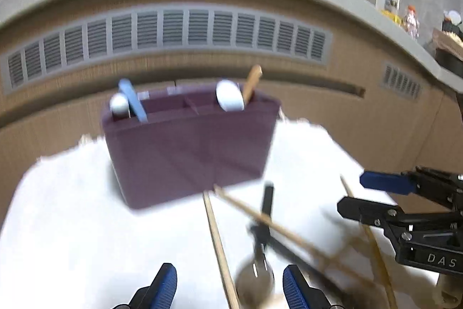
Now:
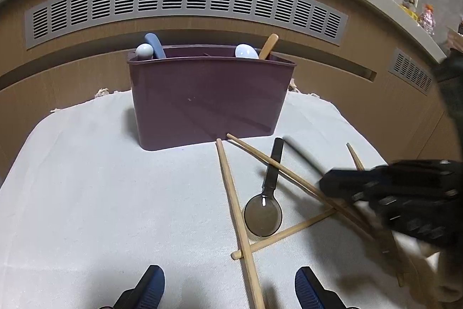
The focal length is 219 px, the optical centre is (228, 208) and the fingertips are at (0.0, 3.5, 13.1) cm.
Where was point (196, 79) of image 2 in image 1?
[177, 133]
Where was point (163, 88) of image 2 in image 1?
[142, 151]
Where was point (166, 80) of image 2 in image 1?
[146, 141]
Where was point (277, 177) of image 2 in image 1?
[268, 233]
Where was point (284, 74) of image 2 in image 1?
[269, 118]
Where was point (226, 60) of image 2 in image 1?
[207, 114]
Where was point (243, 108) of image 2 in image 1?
[230, 153]
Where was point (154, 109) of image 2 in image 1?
[135, 172]
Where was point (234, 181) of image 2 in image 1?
[223, 244]
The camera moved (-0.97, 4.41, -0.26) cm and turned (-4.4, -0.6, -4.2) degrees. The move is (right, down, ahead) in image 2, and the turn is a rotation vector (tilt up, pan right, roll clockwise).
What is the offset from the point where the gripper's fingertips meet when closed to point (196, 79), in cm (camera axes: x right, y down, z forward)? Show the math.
In image 1: (177, 133)
Lens distortion: too large to triangulate
Depth by eye ≈ 18.6 cm
Right of the camera ≈ -3.2 cm
Down from the camera ≈ -12.7 cm
From the fingertips = (right, down, depth) - fingertips = (-3.2, -12.7, 18.6) - (0.0, 3.5, 13.1) = (-3.2, -16.2, 5.5) cm
Between the fingers? no
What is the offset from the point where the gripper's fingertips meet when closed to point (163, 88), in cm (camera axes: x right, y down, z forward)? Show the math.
In image 1: (142, 151)
Lens distortion: too large to triangulate
Depth by eye ≈ 18.0 cm
Right of the camera ≈ -6.3 cm
Down from the camera ≈ -11.5 cm
From the fingertips = (right, down, depth) - fingertips = (-6.3, -11.5, 18.0) - (0.0, 3.5, 13.1) = (-6.3, -15.0, 4.9) cm
Between the fingers? no
